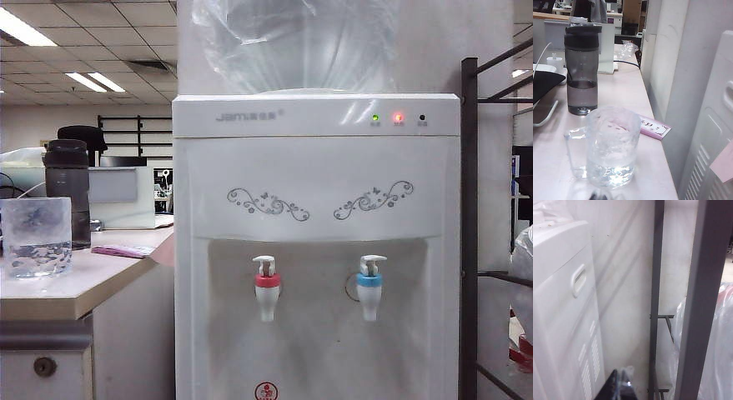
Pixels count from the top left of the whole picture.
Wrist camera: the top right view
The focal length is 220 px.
the dark grey bottle at 582,71 actual length - 19.4 cm
the dark grey bottle at 582,71 width (real) - 6.4 cm
the dark grey bottle at 582,71 observed depth - 45.6 cm
